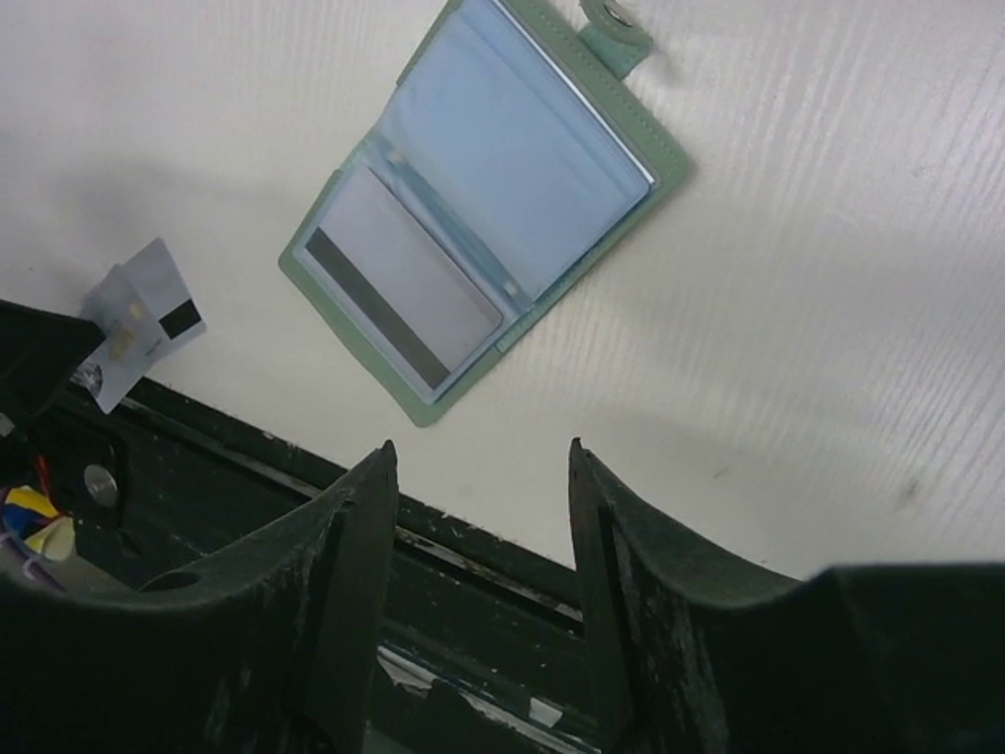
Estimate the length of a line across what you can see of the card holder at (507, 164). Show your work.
Real size ~ 15.7 cm
Opposite edges: (329, 322), (599, 59)
Size in pixels = sqrt((599 - 329)**2 + (322 - 59)**2) = 377 px
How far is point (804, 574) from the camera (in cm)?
23.2
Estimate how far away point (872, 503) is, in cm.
21.6
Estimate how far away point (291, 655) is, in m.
0.07
